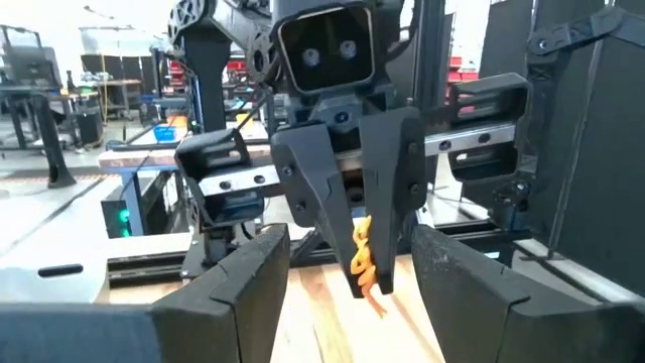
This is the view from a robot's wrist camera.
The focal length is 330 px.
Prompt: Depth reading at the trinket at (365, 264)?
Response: 11.6 centimeters.

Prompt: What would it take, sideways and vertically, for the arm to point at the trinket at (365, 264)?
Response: Right 0.4 centimeters / down 1.1 centimeters.

